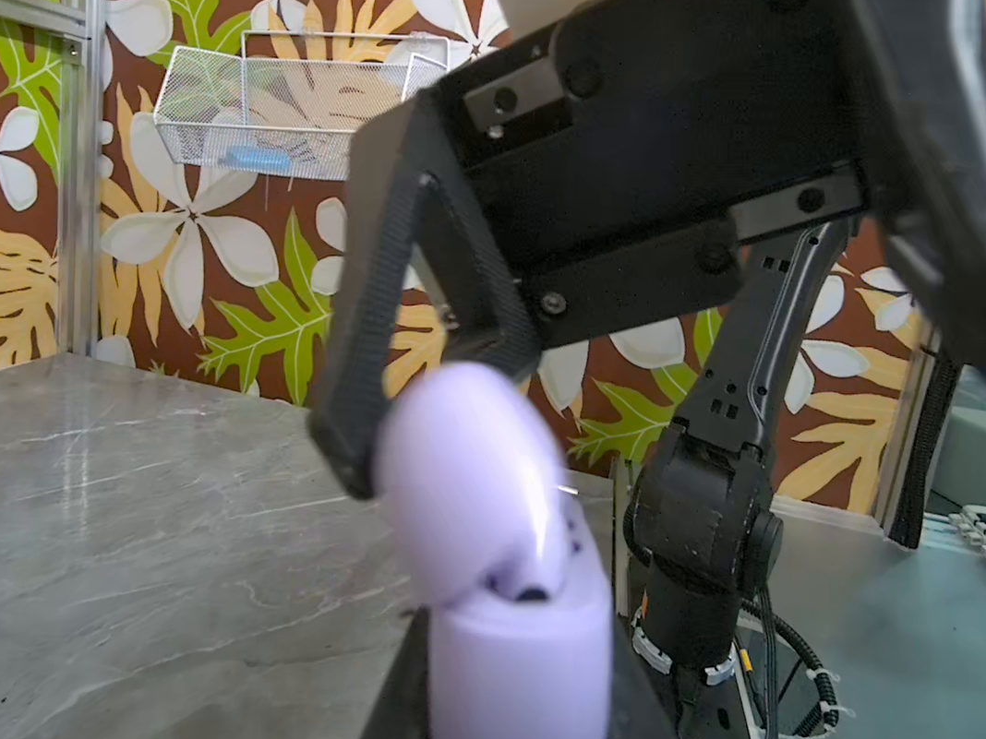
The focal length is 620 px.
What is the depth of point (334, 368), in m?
0.088
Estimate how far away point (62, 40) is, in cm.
76.7
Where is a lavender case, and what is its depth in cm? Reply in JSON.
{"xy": [520, 726], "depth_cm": 6.1}
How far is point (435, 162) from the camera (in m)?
0.134
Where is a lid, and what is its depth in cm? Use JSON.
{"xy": [460, 477], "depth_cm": 7.0}
